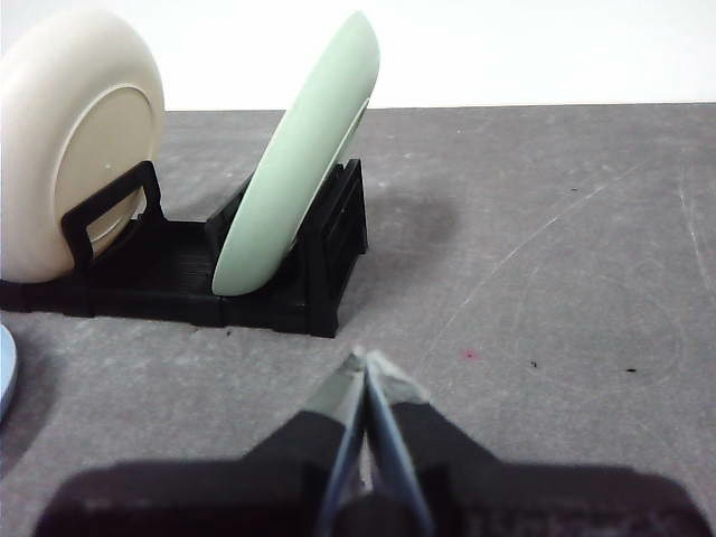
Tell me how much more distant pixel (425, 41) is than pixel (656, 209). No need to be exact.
roughly 27 centimetres

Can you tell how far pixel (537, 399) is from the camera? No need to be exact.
roughly 28 centimetres

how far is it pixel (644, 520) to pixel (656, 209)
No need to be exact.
roughly 46 centimetres

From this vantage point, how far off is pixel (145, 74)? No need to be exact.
roughly 36 centimetres

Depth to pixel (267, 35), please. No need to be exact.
roughly 76 centimetres

